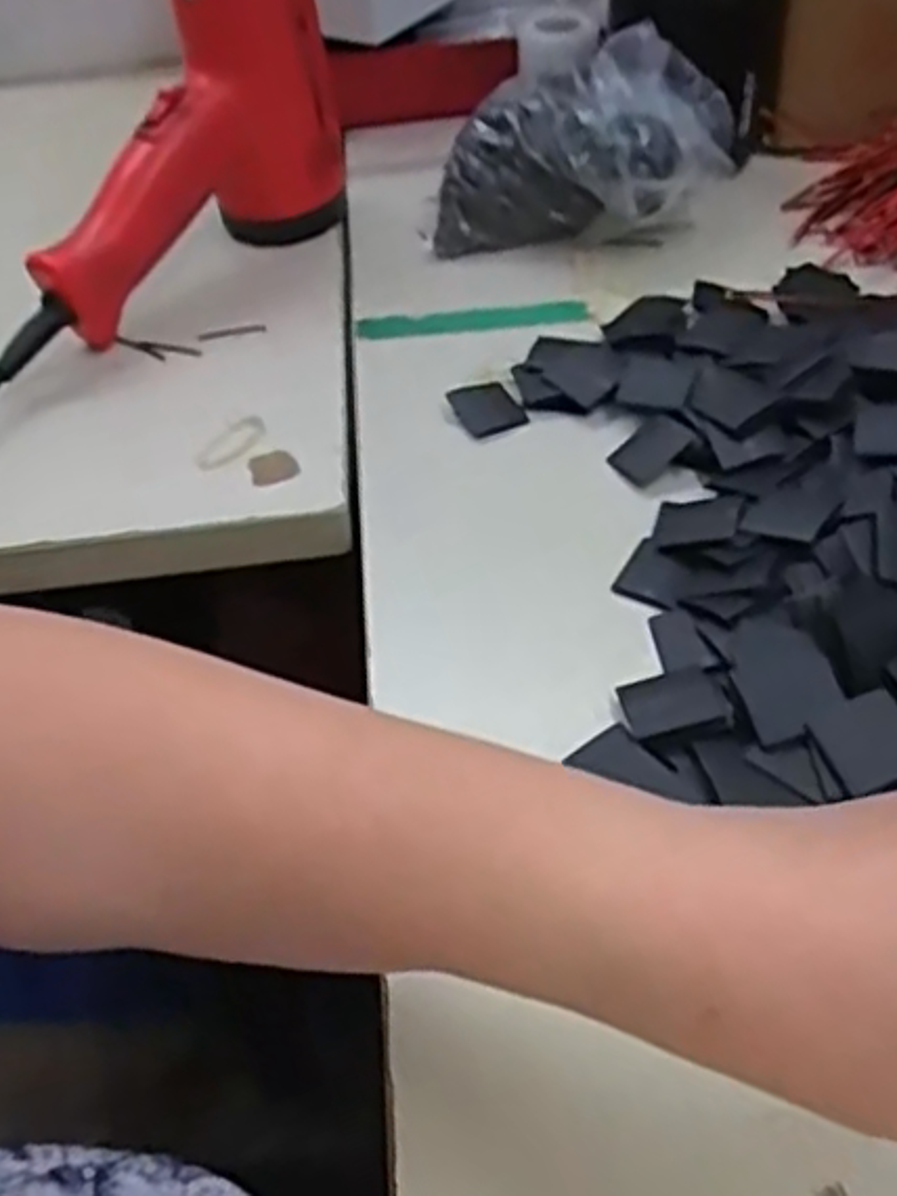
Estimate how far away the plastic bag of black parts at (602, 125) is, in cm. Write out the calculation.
Edges: (432, 250), (732, 110)
Physical size ≈ 17.2 cm
Size in pixels = √((732 − 432)² + (250 − 110)²) = 331 px
Focal length ≈ 1200 px
Distance = focal length × physical size / size in pixels = 1200 × 17.2 / 331 = 62.4 cm
